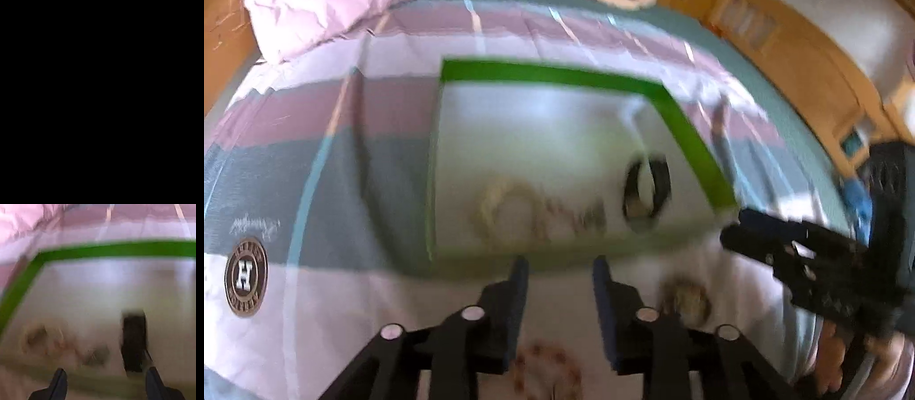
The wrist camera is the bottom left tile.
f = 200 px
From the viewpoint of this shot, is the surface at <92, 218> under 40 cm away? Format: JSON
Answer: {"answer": false}
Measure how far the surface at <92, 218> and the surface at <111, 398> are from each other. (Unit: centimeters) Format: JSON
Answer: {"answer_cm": 51.1}
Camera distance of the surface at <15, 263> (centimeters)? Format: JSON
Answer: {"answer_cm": 47.9}
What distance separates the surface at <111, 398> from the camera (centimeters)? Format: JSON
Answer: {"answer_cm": 20.7}
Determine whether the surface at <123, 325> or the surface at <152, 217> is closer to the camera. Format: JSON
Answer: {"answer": "surface at <123, 325>"}
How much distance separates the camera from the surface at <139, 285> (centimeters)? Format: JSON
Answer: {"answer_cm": 31.8}
